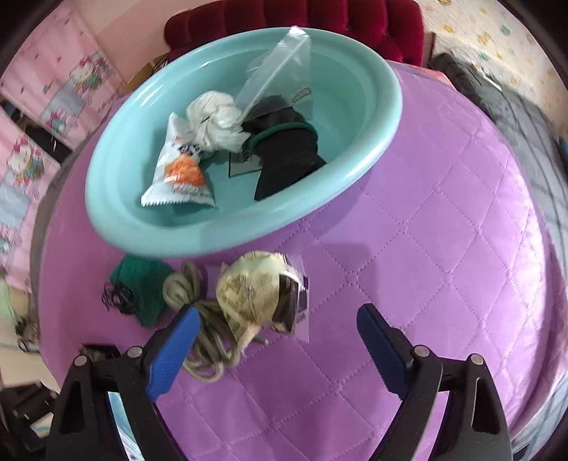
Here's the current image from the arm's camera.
The scene depth at point (151, 109) is 18.4 cm.
From the look of it, point (394, 398) is 11.9 cm from the camera.
In this image, the depth of point (159, 158) is roughly 16.9 cm.
Of point (167, 237) and point (431, 104), the one nearer the lens is point (167, 237).
The distance between the lens and point (392, 340) is 7.3 cm.
